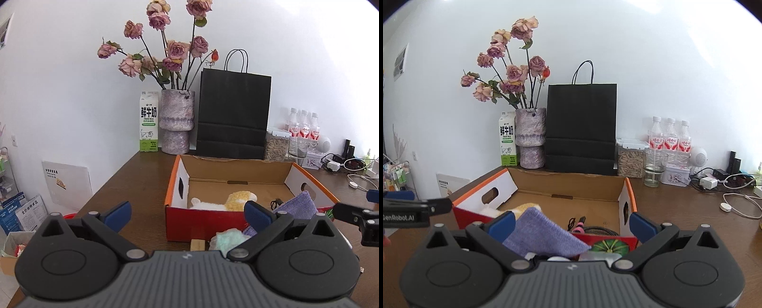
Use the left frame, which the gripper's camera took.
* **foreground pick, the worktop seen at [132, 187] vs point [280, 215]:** Point [280, 215].
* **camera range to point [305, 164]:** 0.601 metres.
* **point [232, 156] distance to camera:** 0.640 metres.
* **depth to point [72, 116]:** 0.762 metres.
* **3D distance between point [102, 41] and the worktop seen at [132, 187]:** 0.713 metres.
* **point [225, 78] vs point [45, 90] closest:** Point [225, 78].
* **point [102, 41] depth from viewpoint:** 0.631 metres.
